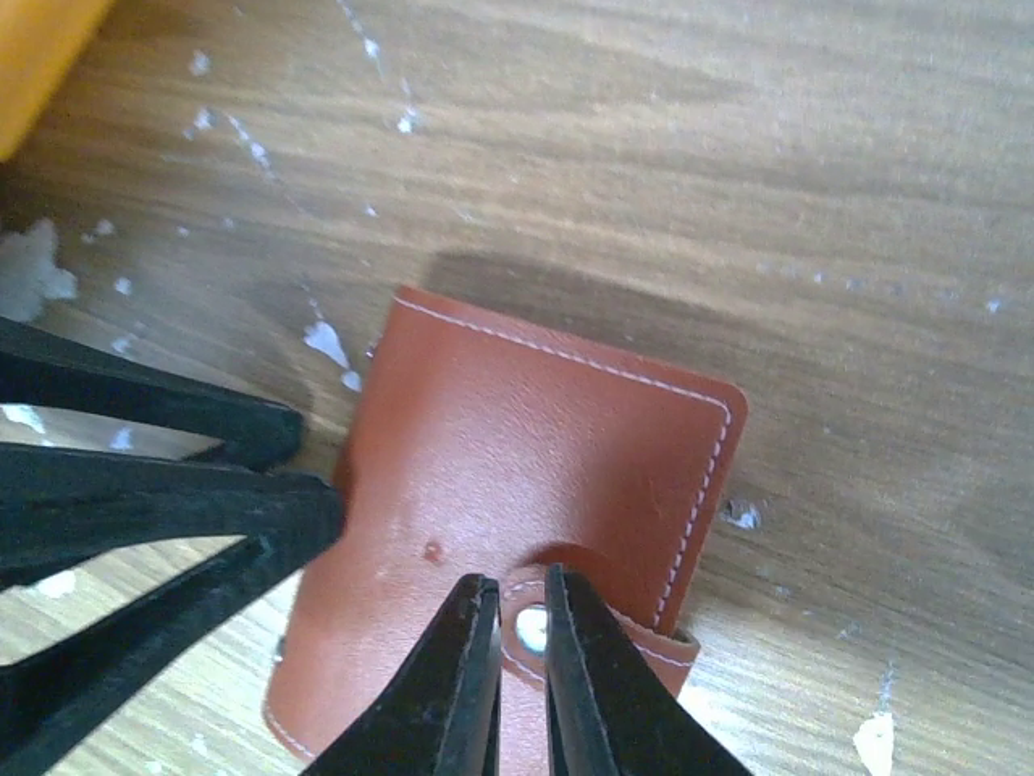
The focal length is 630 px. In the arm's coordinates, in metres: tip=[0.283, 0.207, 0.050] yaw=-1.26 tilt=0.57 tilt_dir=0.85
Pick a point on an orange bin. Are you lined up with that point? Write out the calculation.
Orange bin: pixel (44, 33)
Going straight down, the gripper lands at: (554, 577)
Gap right in the picture ≈ -0.139 m
Gap up in the picture ≈ 0.130 m
Picture right, in the arm's axes = (cos(yaw), sin(yaw)) = (cos(-1.26), sin(-1.26)) = (0.306, -0.952)
Picture up, in the arm's axes = (-sin(yaw), cos(yaw)) = (0.952, 0.306)
Move = gap right × picture right + gap up × picture up = -0.139 × (0.306, -0.952) + 0.130 × (0.952, 0.306) = (0.081, 0.172) m
New position = tip + move = (0.283, 0.207) + (0.081, 0.172) = (0.364, 0.379) m
Length of the move = √(0.081² + 0.172²) = 0.190 m
Lined up (within 0.02 m)? 0.190 ≥ 0.02, so no
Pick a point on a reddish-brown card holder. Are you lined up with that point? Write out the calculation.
Reddish-brown card holder: pixel (514, 445)
Going straight down, the gripper lands at: (554, 577)
Gap right in the picture ≈ -0.008 m
Gap up in the picture ≈ 0.024 m
Picture right, in the arm's axes = (cos(yaw), sin(yaw)) = (cos(-1.26), sin(-1.26)) = (0.306, -0.952)
Picture up, in the arm's axes = (-sin(yaw), cos(yaw)) = (0.952, 0.306)
Move = gap right × picture right + gap up × picture up = -0.008 × (0.306, -0.952) + 0.024 × (0.952, 0.306) = (0.020, 0.015) m
New position = tip + move = (0.283, 0.207) + (0.020, 0.015) = (0.303, 0.222) m
Length of the move = √(0.020² + 0.015²) = 0.025 m
Lined up (within 0.02 m)? 0.025 ≥ 0.02, so no
